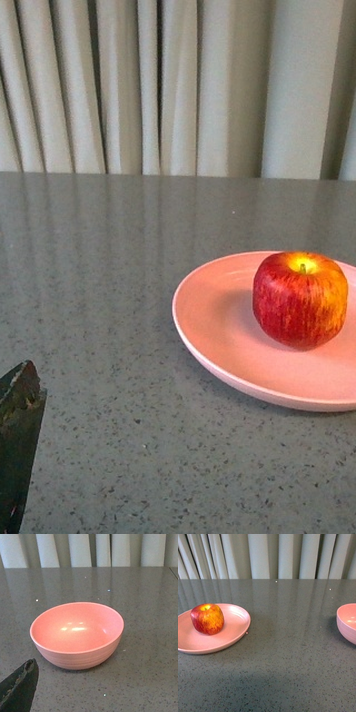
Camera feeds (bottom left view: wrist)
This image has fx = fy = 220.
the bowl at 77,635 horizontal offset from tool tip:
51 mm to the left
